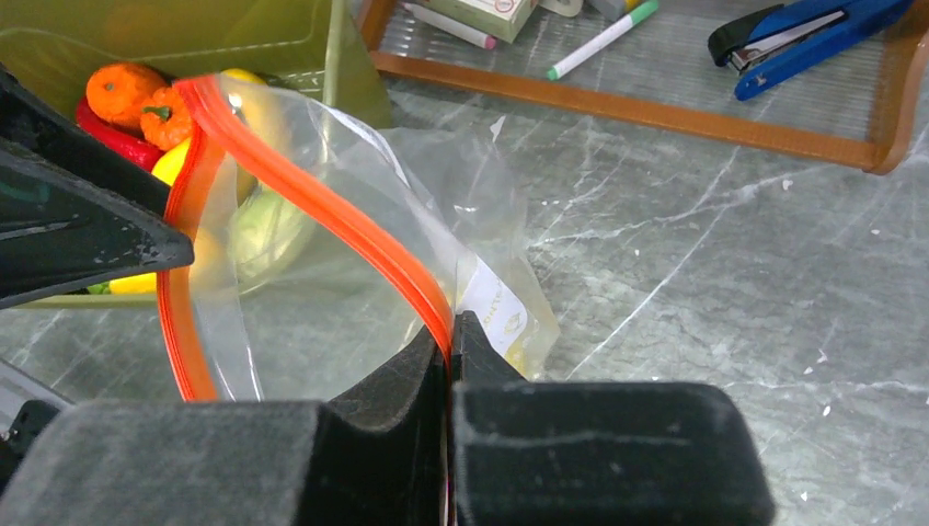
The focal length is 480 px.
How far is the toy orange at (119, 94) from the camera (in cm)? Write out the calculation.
True size ≈ 6.7 cm
Edge pixels: (104, 121), (139, 63)
Apparent size = √((139 - 104)² + (121 - 63)²) = 68 px
Depth = focal length · true size / apparent size = 480 · 6.7 / 68 = 47.3 cm
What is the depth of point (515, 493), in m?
0.029
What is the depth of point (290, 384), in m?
0.445
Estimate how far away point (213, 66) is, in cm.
48.7
